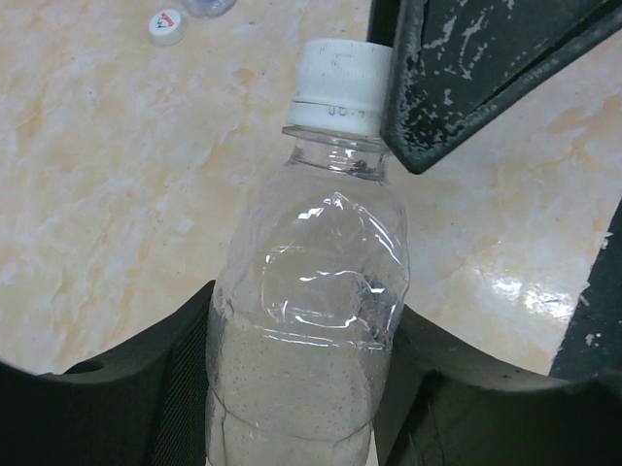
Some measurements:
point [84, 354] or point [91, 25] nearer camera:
point [84, 354]
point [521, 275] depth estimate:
9.7 inches
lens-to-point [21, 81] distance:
15.6 inches
